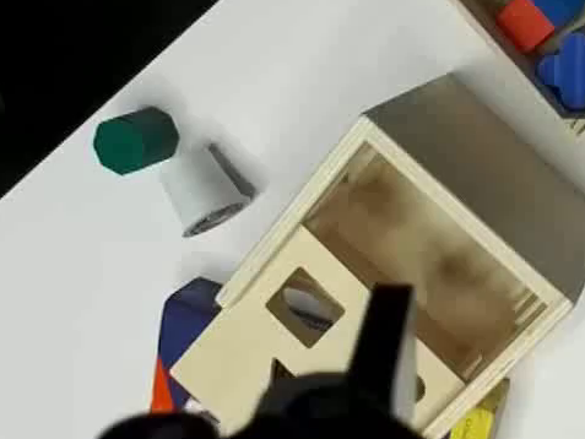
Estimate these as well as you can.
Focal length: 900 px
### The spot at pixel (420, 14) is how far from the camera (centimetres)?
55.3 cm

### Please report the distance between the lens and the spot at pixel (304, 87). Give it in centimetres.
60.4 cm

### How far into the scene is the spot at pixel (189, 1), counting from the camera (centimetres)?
153.9 cm

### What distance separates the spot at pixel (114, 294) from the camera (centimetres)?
72.9 cm

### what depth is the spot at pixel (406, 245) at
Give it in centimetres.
59.3 cm

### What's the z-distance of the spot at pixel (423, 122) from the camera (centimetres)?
48.5 cm

